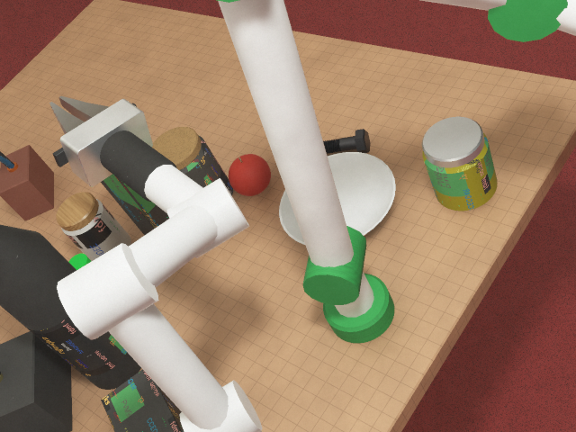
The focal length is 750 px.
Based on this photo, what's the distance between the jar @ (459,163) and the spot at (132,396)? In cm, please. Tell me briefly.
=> I get 47.0 centimetres.
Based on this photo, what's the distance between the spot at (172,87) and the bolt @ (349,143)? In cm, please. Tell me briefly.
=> I get 43.4 centimetres.
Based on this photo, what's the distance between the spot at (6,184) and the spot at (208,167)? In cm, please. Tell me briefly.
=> I get 38.2 centimetres.
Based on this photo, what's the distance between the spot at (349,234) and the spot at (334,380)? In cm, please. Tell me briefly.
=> I get 17.8 centimetres.
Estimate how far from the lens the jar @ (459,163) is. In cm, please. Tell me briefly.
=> Roughly 89.4 centimetres from the viewpoint.
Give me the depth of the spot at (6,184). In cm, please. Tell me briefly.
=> Close to 122.9 centimetres.
